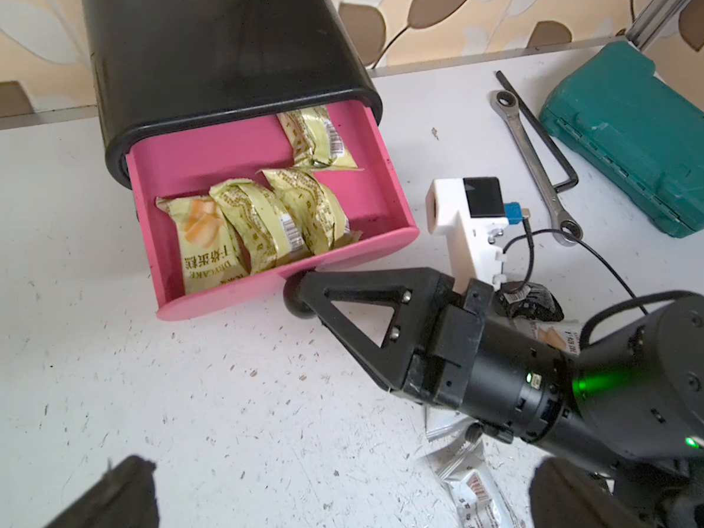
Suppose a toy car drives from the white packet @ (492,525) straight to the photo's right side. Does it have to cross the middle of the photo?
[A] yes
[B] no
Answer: [B] no
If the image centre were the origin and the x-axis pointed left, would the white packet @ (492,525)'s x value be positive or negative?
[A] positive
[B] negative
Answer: [B] negative
